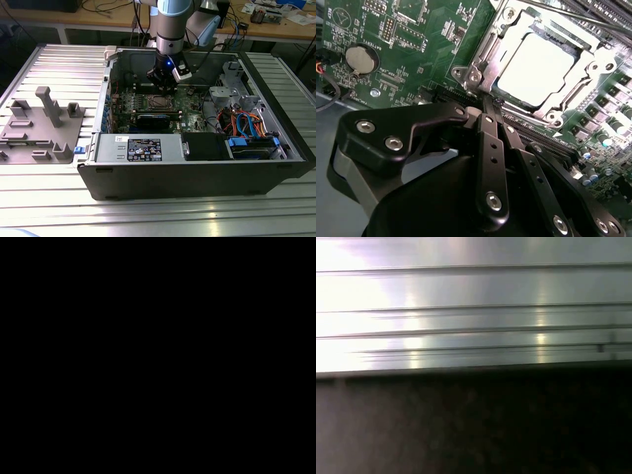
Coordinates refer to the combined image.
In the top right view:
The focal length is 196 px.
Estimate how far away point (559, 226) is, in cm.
6.4
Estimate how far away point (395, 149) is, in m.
0.068
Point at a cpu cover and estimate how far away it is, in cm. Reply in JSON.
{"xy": [585, 74], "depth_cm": 14.1}
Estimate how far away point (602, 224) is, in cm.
7.7
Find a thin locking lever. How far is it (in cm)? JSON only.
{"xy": [573, 17], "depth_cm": 12.1}
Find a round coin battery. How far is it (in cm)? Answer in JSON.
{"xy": [360, 57], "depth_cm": 13.7}
